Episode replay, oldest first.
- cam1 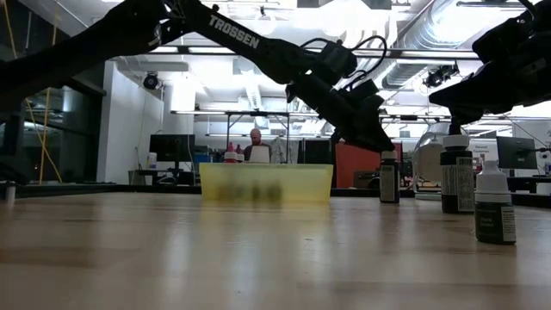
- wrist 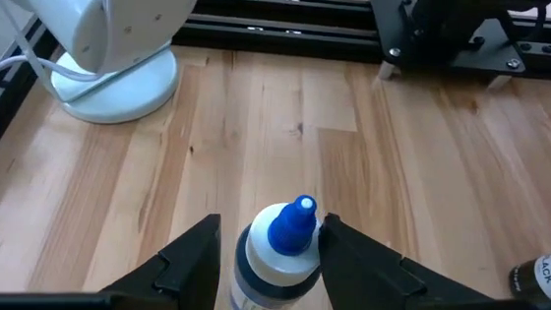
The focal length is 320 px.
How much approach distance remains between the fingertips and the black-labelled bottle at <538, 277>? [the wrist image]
5.5 cm
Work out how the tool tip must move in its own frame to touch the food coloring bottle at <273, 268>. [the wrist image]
0.1 cm left / 1.0 cm down / 0.6 cm back
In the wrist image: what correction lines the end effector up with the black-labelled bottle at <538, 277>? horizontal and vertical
15.8 cm right / 6.1 cm down
